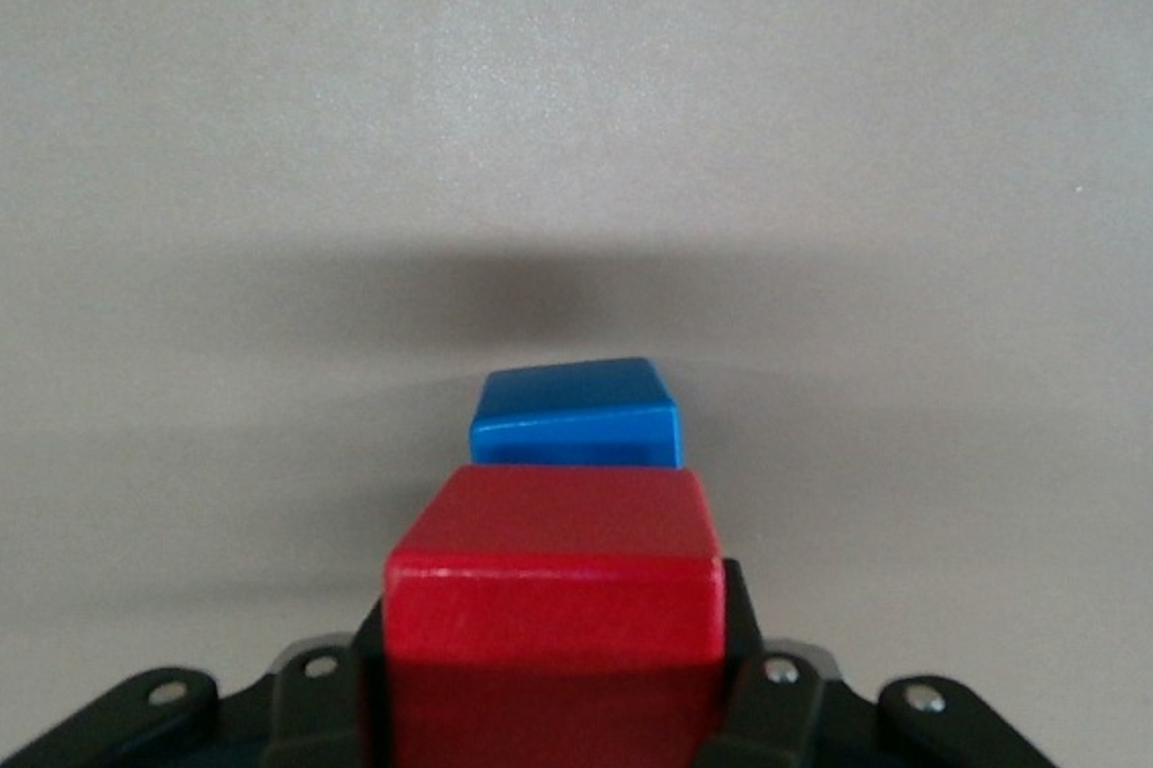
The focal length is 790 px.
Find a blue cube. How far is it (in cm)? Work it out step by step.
Location: (579, 412)
Opposite edges: (475, 413), (679, 413)
Span in pixels = 679 - 475 = 204 px
Physical span ≈ 4.9 cm
Distance from the camera = focal length * physical span / span in pixels = 790 * 4.9 / 204 = 19.0 cm
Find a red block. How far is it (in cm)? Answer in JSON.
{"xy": [557, 604], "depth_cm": 12.1}
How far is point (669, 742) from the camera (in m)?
0.123
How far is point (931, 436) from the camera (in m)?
0.246
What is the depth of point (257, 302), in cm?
22.0
